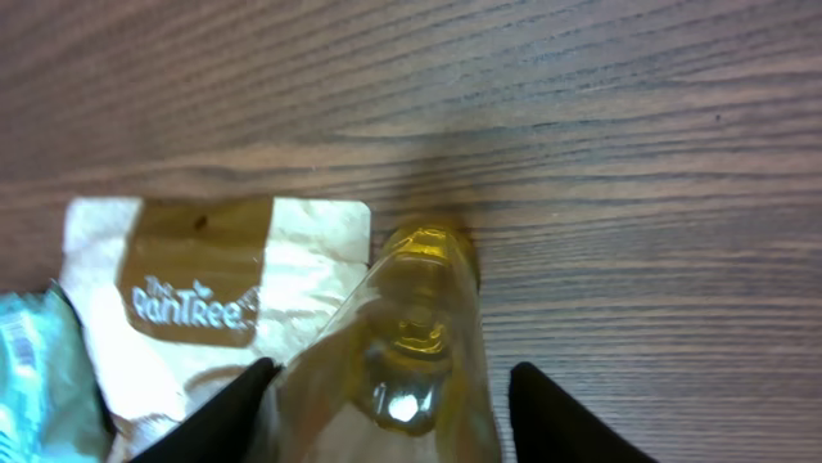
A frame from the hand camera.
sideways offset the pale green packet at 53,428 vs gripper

About 0.172 m left.

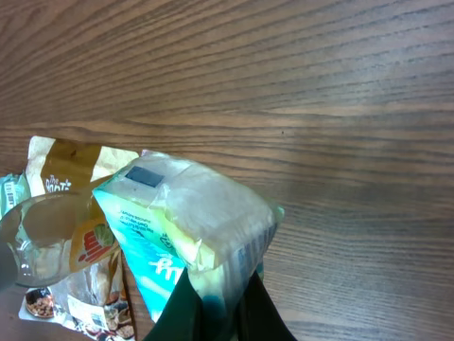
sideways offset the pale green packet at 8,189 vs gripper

About 0.261 m left.

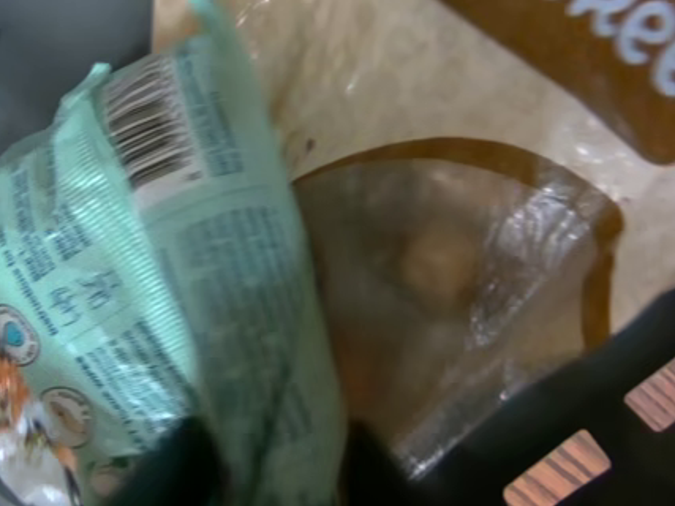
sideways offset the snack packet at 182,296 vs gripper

About 0.011 m left.

